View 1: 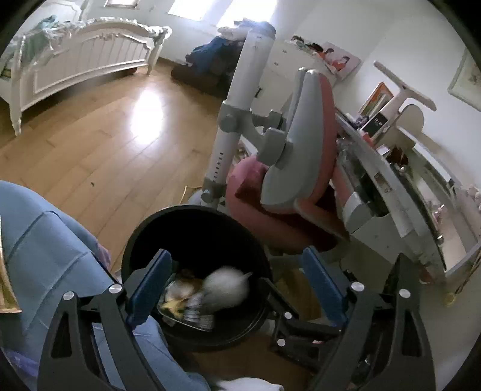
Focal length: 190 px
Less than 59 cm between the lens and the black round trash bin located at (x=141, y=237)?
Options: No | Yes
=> Yes
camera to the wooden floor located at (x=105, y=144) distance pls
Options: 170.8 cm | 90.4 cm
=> 90.4 cm
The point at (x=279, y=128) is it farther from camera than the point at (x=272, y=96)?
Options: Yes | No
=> No
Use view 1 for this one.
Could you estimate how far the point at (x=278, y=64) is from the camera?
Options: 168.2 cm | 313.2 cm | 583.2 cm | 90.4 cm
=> 168.2 cm
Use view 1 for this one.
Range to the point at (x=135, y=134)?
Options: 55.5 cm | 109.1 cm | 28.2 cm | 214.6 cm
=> 109.1 cm
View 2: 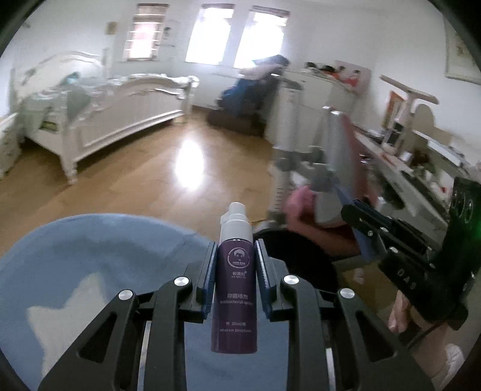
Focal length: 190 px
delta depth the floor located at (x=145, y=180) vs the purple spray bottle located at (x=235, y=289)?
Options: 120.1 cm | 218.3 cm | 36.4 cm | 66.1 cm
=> 120.1 cm
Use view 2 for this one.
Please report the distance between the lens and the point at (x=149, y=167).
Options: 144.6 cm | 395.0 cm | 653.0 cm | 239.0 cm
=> 144.6 cm
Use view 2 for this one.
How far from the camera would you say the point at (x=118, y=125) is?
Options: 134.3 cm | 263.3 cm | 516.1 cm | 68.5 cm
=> 134.3 cm
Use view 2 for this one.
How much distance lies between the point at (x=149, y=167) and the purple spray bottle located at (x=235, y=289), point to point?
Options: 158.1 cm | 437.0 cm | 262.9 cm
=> 158.1 cm
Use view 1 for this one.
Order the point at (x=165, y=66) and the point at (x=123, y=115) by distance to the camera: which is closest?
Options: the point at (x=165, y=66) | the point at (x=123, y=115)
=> the point at (x=123, y=115)
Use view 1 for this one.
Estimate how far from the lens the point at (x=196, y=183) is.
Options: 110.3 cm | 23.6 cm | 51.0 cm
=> 110.3 cm
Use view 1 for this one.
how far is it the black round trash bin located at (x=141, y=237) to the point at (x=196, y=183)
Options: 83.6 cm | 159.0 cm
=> 83.6 cm
